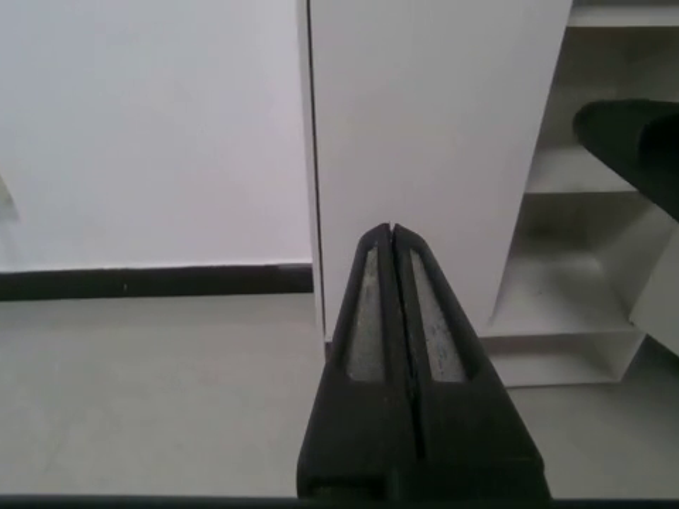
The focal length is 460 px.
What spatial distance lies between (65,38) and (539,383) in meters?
0.778

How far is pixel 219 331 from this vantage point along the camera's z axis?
721 mm

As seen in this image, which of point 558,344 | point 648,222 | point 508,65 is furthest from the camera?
point 558,344

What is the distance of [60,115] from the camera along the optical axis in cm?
61.0

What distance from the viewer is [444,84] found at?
0.390 meters

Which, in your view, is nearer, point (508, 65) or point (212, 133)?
point (508, 65)

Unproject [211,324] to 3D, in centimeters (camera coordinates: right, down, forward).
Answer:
(-20.2, 11.0, 73.2)

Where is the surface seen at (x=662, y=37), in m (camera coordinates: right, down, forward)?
(0.374, -0.251, 0.522)

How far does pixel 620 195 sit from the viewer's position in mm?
609

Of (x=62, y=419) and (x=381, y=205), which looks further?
(x=62, y=419)

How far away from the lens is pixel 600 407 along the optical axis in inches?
25.53

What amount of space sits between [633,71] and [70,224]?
2.641 ft

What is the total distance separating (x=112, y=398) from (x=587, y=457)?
649 millimetres

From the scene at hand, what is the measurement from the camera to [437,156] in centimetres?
42.9

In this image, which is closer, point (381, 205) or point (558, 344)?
point (381, 205)

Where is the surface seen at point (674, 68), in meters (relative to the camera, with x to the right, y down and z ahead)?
(0.376, -0.210, 0.507)

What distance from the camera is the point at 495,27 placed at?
14.44 inches

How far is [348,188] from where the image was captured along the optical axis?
1.452 ft

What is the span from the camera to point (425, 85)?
390mm

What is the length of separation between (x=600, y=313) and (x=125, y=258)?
2.308 ft

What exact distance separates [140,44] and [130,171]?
172 mm

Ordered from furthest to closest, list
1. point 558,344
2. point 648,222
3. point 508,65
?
point 558,344 → point 648,222 → point 508,65

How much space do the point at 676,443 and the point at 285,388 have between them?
54.6 centimetres
